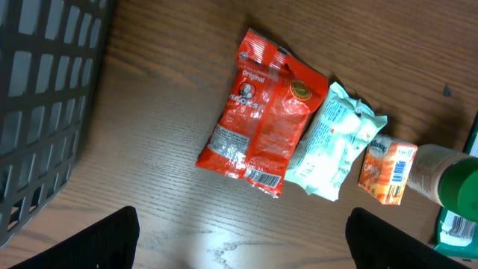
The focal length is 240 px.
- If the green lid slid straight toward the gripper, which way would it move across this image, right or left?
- Left.
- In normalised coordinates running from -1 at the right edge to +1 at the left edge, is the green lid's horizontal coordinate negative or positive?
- Negative.
